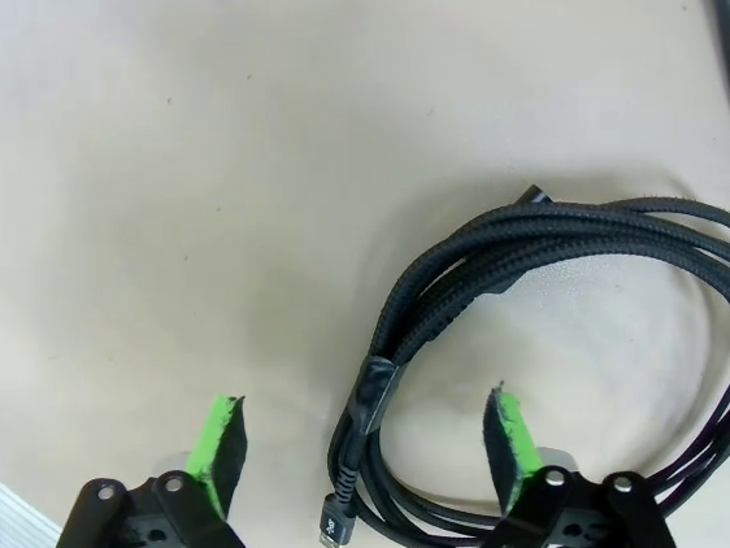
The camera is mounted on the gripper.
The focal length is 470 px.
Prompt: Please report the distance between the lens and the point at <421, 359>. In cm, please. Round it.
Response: approximately 16 cm

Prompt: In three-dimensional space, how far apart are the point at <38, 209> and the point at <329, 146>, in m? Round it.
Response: approximately 0.11 m

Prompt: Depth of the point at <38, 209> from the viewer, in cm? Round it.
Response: approximately 14 cm

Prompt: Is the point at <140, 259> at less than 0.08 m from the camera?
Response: no

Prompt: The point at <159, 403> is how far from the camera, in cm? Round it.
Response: approximately 17 cm

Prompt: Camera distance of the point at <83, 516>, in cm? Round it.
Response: approximately 8 cm

